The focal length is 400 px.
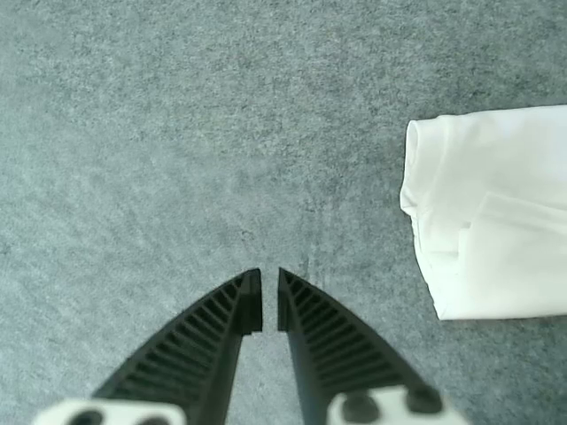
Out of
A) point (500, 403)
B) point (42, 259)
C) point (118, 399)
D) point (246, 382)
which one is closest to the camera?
point (118, 399)

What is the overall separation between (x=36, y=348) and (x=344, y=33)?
14.37 inches

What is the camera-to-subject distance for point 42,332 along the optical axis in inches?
13.48

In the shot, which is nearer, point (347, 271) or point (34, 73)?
point (347, 271)

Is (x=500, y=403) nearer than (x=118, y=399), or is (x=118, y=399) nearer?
(x=118, y=399)

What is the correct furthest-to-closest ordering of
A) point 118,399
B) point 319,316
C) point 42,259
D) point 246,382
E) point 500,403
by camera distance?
point 42,259 > point 246,382 > point 500,403 > point 319,316 > point 118,399

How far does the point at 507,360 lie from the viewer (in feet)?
0.866

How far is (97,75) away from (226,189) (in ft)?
0.543

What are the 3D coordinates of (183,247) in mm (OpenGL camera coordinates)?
(-79, -28, -323)

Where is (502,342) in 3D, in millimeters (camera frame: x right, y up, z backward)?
(146, -86, -266)

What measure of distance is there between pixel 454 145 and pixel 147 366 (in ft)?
0.820

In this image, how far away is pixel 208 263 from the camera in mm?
317

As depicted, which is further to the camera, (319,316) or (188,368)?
(319,316)

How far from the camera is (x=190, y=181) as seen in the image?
12.91 inches

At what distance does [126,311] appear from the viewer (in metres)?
0.328

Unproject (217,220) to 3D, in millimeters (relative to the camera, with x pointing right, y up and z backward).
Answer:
(-51, -6, -319)

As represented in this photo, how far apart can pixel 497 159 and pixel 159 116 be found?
0.869ft

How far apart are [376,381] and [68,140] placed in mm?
361

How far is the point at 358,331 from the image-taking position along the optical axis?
3.93 inches

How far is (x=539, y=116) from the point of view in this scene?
0.905 ft

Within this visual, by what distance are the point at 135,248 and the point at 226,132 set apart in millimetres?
122

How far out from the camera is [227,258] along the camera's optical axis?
0.314 meters

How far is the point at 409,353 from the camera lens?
277mm
